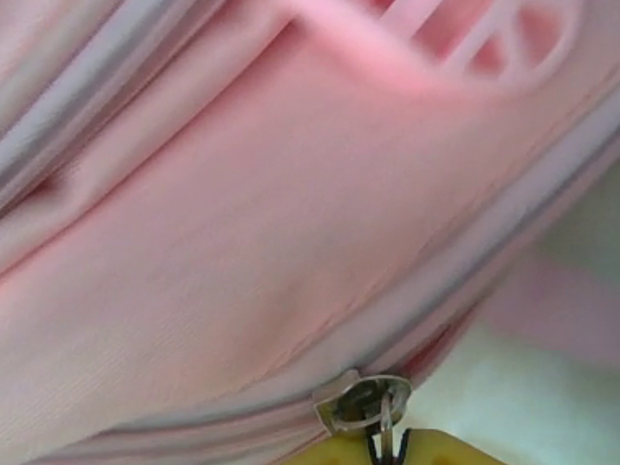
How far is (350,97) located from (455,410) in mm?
97

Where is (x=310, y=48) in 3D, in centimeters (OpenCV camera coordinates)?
(0.0, -2.5, 8.7)

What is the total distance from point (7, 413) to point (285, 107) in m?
0.052

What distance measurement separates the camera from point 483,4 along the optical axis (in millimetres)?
83

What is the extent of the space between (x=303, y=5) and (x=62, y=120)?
0.033 metres

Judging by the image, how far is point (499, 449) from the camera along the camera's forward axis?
0.497ft

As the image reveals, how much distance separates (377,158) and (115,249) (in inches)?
1.44

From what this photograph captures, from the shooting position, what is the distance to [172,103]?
85mm

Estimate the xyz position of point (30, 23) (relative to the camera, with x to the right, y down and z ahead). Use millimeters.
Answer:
(-34, -25, 82)

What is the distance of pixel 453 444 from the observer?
84mm

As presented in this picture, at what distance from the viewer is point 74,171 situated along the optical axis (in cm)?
8.6

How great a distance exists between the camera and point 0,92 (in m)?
0.083

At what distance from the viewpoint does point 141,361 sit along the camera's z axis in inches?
3.43

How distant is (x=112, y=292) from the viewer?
0.086 metres

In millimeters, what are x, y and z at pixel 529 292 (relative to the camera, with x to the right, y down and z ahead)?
(54, 15, 153)

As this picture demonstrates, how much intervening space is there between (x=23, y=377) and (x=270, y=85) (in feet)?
0.160

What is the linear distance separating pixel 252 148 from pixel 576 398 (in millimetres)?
106

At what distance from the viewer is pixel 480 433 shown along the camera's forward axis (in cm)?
15.3
